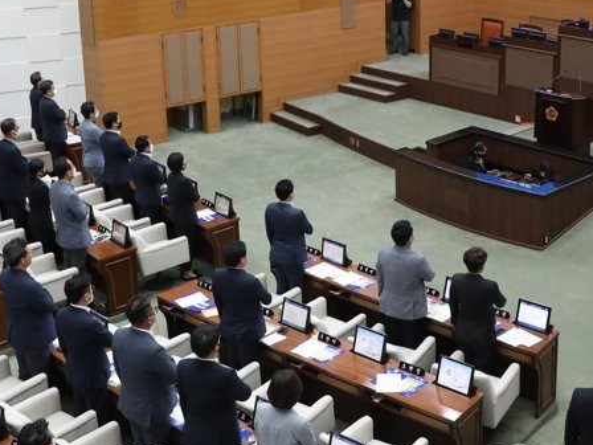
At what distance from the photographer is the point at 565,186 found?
11.1 metres

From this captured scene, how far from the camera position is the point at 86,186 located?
37.5ft

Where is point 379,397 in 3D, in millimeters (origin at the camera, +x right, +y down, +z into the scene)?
(542, 1150, 7062)

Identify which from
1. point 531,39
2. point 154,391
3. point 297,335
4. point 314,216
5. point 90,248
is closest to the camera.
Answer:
point 154,391

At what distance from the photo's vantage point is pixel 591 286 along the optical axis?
10.2m

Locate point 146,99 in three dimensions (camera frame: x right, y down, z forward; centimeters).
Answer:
(-210, -171, 1487)

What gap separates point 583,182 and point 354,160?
3594mm

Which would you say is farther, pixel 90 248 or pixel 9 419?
pixel 90 248

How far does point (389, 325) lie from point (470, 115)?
736 cm

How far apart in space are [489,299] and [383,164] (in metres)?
6.65

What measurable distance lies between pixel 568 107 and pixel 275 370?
5.93 metres

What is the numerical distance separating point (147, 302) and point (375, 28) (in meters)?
11.5

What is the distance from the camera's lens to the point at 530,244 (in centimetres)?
1116

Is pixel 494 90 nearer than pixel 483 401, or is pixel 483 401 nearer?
pixel 483 401

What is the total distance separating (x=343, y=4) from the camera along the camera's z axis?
53.5 feet

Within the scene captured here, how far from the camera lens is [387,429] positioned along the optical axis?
23.7 feet

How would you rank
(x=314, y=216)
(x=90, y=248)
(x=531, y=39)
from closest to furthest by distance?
(x=90, y=248)
(x=314, y=216)
(x=531, y=39)

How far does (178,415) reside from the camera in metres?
6.62

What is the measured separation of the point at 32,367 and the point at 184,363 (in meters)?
2.07

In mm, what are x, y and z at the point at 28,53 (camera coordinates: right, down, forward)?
(-3667, -2308, 14489)

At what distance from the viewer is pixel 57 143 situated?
1229 centimetres

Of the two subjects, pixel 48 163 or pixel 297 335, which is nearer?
pixel 297 335

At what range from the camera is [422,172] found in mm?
12075
